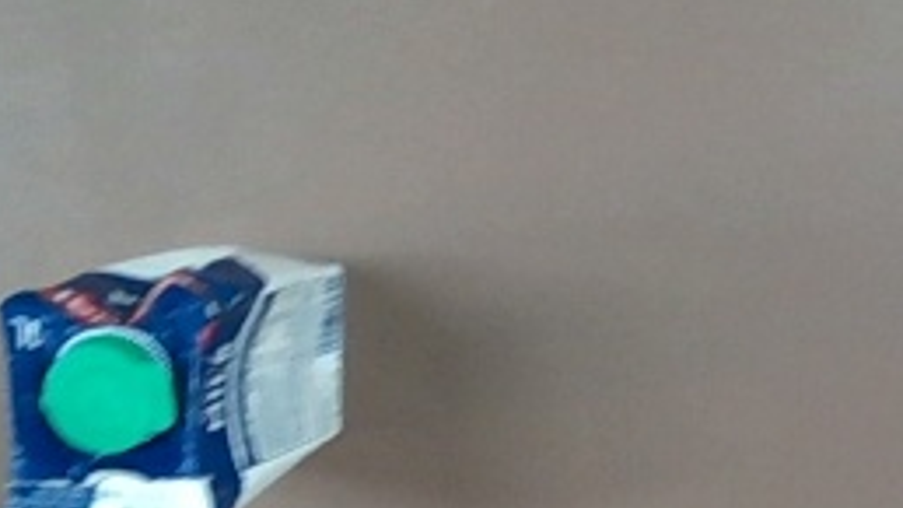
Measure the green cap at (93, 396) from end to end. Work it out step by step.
Physical size: about 3.6 cm
Edges: (49, 419), (165, 361)
Apparent size = sqrt((165 - 49)^2 + (419 - 361)^2) = 130 px
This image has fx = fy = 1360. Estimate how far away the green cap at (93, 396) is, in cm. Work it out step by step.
Distance from the camera = focal length * physical size / apparent size = 1360 * 3.6 / 130 = 37.7 cm
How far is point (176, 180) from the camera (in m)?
0.54
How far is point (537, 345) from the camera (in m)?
0.56
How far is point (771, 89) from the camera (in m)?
0.55
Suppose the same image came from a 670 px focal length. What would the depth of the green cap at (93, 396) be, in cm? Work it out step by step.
Distance from the camera = focal length * physical size / apparent size = 670 * 3.6 / 130 = 18.6 cm
